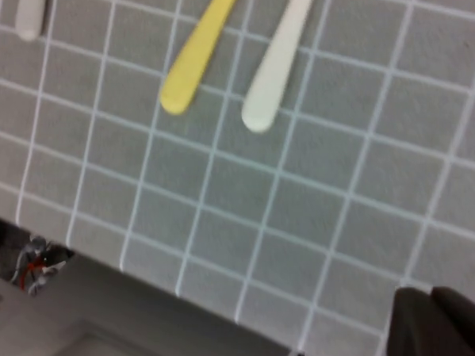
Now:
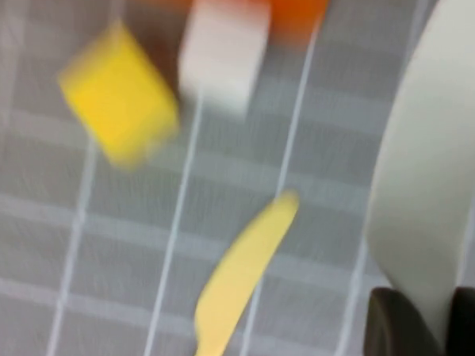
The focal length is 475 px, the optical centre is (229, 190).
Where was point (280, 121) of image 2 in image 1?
out of view
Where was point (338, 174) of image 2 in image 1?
out of view
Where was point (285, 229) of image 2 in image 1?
out of view
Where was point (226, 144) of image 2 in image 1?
out of view
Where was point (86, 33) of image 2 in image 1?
out of view
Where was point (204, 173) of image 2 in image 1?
out of view
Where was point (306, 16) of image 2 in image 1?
out of view
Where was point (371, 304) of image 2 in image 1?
on the gripper
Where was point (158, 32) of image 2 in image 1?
out of view
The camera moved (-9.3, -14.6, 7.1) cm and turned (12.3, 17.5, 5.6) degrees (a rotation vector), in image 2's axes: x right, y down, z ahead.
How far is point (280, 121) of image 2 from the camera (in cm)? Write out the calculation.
Match in image 1: out of view, so can't triangulate
Depth ≈ 26.8 cm
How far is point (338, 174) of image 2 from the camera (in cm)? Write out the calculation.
Match in image 1: out of view, so can't triangulate
Depth ≈ 26.9 cm
